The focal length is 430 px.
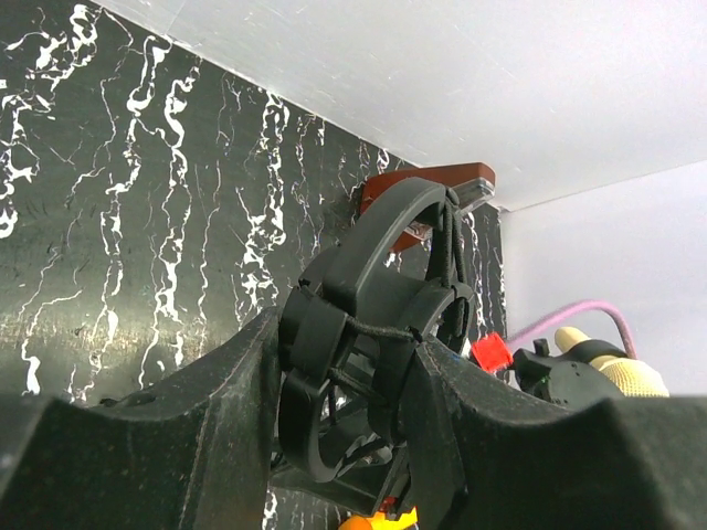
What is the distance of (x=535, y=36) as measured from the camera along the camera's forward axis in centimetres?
51.2

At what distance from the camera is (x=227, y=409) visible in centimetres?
8.0

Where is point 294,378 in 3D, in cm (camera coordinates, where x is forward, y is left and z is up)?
(11.3, 1.3, -2.9)

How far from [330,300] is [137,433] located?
66mm

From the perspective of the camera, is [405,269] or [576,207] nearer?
[405,269]

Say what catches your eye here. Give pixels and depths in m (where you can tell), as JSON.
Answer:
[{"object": "brown box", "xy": [455, 175], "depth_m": 0.575}, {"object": "black ring-shaped shock mount", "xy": [387, 237]}]

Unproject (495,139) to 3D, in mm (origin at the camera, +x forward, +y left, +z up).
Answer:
(720, -251, 215)

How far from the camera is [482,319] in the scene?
858mm

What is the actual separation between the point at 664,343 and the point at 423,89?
0.593 meters

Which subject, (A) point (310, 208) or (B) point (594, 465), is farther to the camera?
(A) point (310, 208)

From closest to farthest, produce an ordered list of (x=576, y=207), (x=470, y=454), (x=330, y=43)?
(x=470, y=454) < (x=330, y=43) < (x=576, y=207)

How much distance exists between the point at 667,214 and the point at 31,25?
3.159 ft

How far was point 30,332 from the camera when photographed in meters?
0.376

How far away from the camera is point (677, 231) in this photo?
2.466ft

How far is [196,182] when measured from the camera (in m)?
0.505

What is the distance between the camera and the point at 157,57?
1.636 feet

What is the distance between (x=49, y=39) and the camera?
0.426m

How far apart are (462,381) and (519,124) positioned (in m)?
0.691
